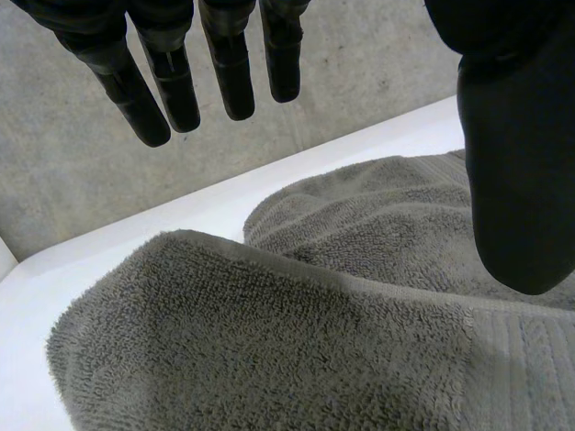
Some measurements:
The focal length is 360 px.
What depth does the camera see the spot at pixel [25, 392] at? Tell me briefly.
29.2 centimeters or so.
So is the spot at pixel [95, 210] further from the camera than 130 centimeters, would you say?
no
Estimate the distance that separates the spot at pixel [23, 27] and the spot at pixel [13, 301]. Tell me briefly.
It comes to 41.5 centimeters.
What is the depth value of the spot at pixel [23, 27]? Tell me briefly.
Maybe 55.8 centimeters.
Give an estimate of the distance between the spot at pixel [232, 139] and the spot at pixel [25, 392]. Tell me briefly.
They're about 51.3 centimeters apart.
From where this photo was taken, how far away is the spot at pixel [139, 244]? Tell me briefly.
Roughly 52.7 centimeters from the viewpoint.
depth of the spot at pixel [13, 301]
Tell me briefly.
Looks like 46.9 centimeters.
distance camera the spot at pixel [232, 139]
Tell me briefly.
69.9 centimeters from the camera.
